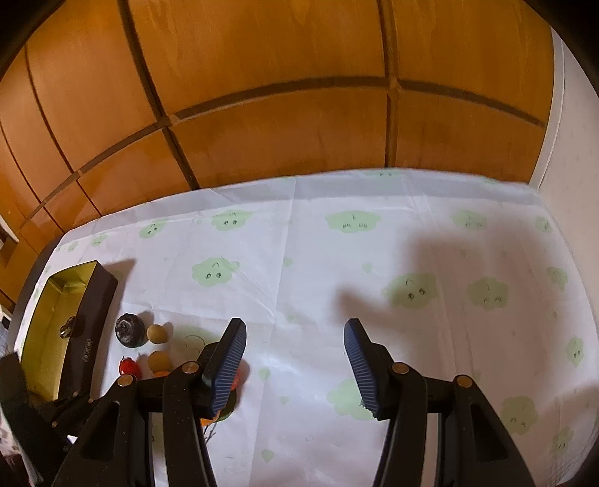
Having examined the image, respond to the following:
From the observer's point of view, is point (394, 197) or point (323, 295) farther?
point (394, 197)

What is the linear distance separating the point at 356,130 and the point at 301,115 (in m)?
0.092

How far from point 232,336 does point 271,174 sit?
1.182ft

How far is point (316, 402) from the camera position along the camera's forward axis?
0.572 ft

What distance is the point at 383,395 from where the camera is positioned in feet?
0.215

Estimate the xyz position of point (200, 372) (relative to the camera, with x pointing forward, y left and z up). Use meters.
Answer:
(0.072, 0.034, -0.041)

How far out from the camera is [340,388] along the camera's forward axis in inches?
7.06

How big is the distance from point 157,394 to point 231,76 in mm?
386

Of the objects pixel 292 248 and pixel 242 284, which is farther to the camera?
pixel 292 248

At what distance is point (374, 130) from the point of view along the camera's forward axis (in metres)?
0.315

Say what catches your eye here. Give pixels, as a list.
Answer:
- white wall (569, 149)

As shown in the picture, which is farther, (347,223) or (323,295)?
(347,223)

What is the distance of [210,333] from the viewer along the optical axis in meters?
0.232

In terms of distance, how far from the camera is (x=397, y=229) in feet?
0.916

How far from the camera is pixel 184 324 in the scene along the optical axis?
24.2 centimetres

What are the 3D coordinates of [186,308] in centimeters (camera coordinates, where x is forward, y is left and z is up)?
(25.5, 13.2, -5.8)

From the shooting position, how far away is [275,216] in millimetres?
327

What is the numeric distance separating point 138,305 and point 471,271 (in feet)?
1.446
